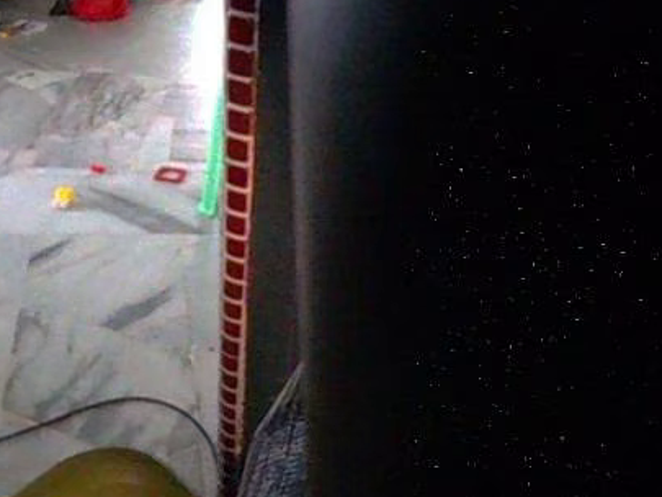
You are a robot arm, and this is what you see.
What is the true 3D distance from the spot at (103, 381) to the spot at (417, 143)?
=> 112.5 centimetres
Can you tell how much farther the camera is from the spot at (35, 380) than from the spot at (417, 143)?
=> 103.1 centimetres
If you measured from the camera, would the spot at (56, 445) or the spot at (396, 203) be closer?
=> the spot at (396, 203)
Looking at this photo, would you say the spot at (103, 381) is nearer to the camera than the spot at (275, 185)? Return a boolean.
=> false
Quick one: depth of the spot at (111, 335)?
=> 119.8 centimetres
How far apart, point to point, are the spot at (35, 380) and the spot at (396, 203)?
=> 115.4 centimetres
